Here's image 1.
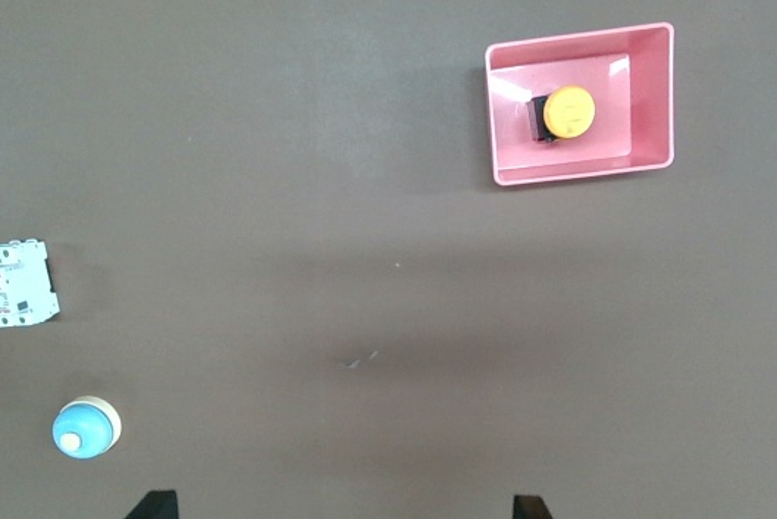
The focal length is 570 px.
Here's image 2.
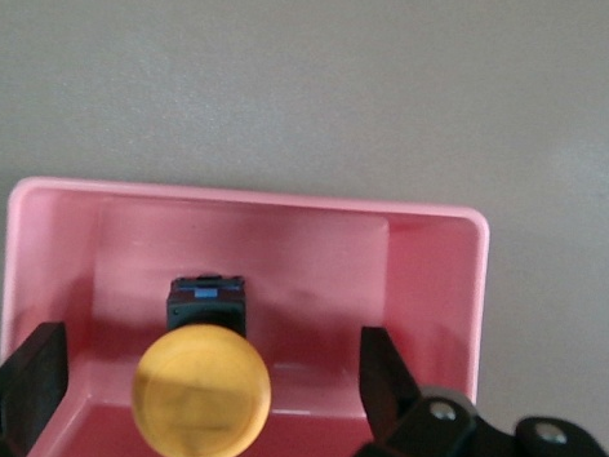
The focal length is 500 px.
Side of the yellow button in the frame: left.
